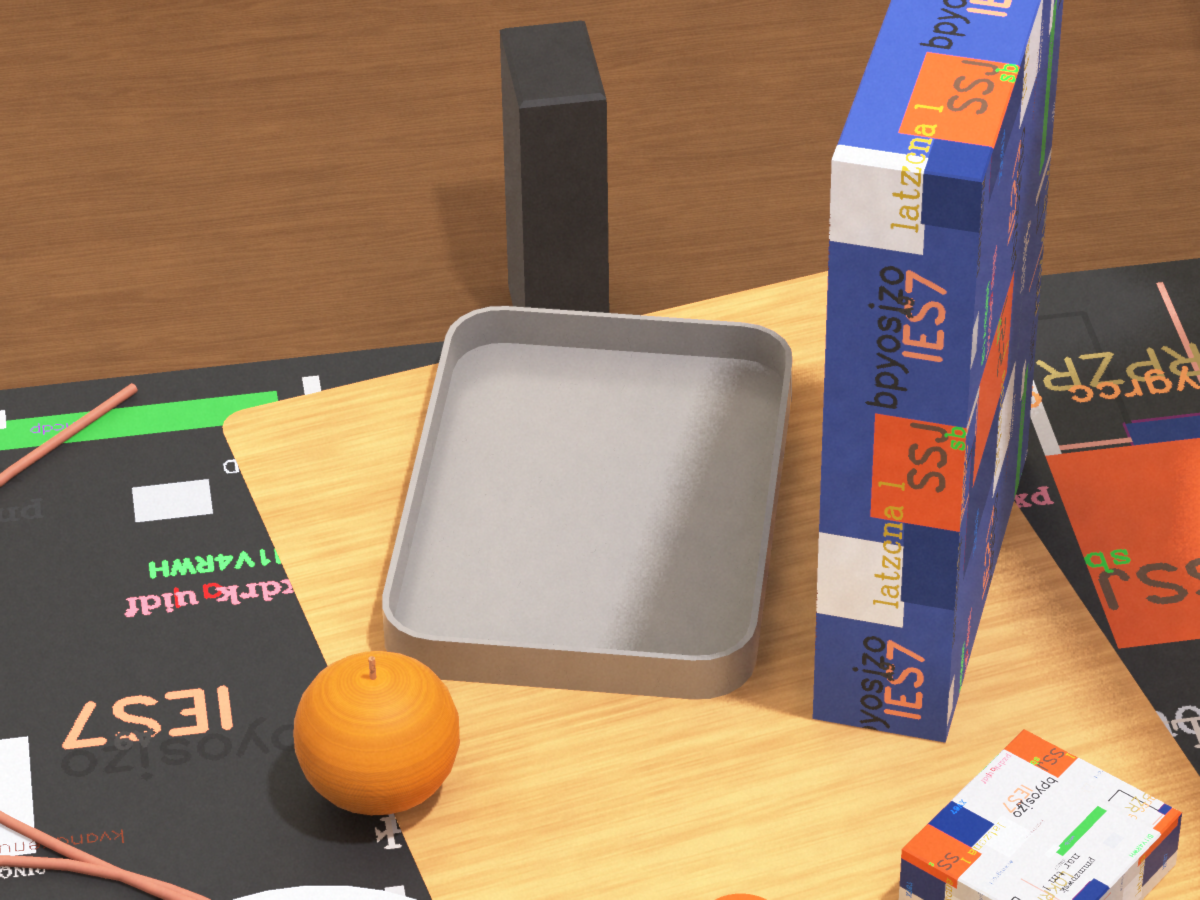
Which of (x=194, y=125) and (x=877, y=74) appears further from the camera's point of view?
(x=194, y=125)

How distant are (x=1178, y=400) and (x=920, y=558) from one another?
262 mm

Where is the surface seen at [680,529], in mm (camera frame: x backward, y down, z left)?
(-1633, 33, -34)

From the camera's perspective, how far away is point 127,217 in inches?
131.92

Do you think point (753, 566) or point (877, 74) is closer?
point (877, 74)

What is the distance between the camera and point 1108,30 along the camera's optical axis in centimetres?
354.7

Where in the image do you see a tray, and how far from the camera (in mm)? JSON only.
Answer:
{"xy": [593, 503], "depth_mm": 1646}

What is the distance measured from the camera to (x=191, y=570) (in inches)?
63.86

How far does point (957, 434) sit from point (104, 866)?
36.5 centimetres

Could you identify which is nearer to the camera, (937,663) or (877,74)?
(877,74)

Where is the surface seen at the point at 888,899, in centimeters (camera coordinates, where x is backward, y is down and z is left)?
(-147.7, 17.1, -10.9)

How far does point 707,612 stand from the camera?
159.4 cm

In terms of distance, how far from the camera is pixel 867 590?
149.7 cm

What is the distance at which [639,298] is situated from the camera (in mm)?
3258

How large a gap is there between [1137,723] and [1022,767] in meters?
0.080

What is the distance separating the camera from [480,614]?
1595 mm

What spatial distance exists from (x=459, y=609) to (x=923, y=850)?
9.57 inches

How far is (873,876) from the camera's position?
4.876ft
